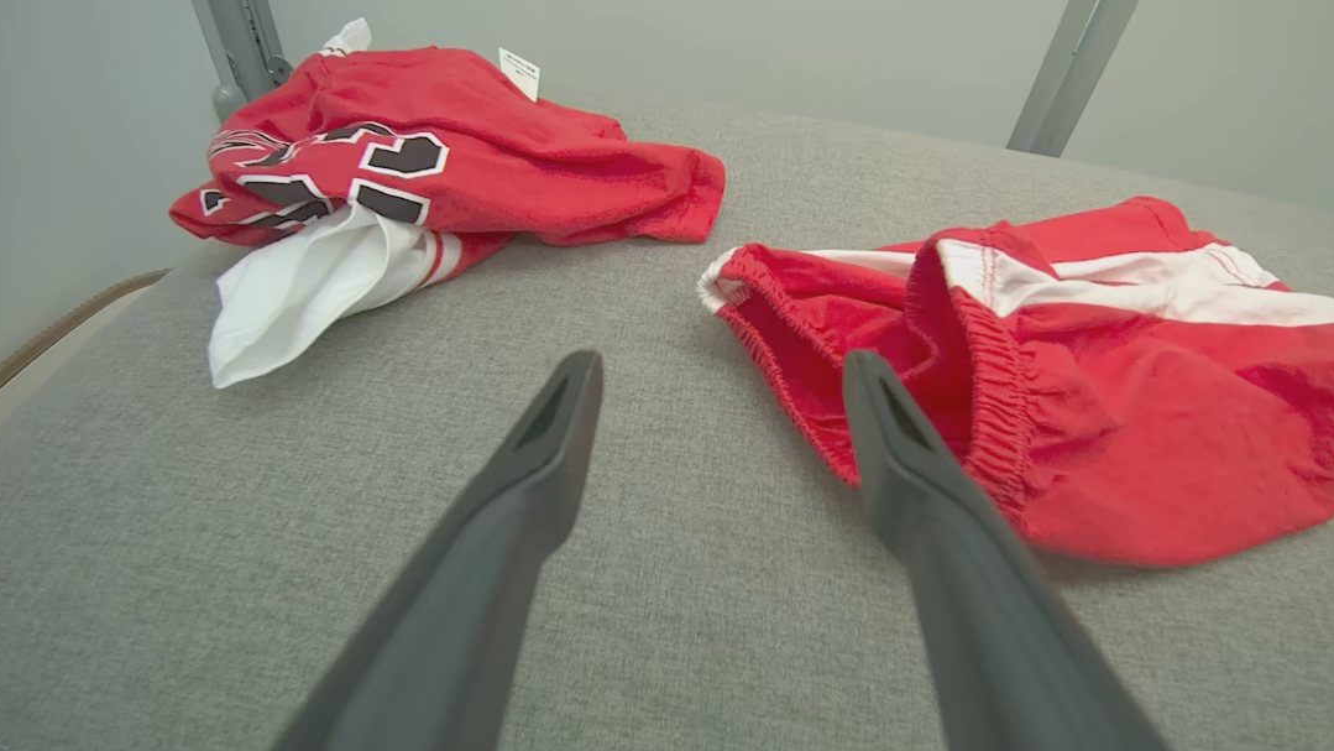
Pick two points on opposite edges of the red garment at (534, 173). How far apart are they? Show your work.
Real span ≈ 25.2 cm
Endpoints: (225, 128), (719, 201)
Span in pixels = √((719 - 225)² + (201 - 128)²) = 499 px
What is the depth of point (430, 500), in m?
0.200
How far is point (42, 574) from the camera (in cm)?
17.7
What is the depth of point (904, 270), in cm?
27.2
